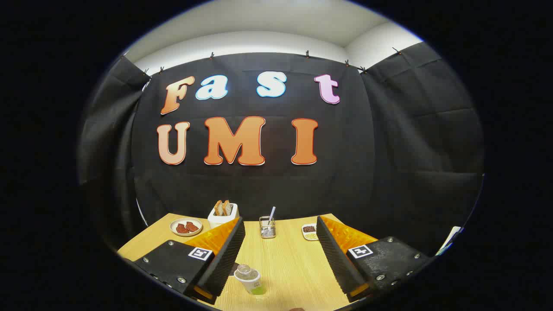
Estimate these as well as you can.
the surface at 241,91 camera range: 28.8 inches
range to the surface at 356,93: 33.4 inches
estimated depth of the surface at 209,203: 28.8 inches
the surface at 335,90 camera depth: 32.4 inches
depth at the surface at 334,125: 31.8 inches
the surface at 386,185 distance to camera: 30.9 inches
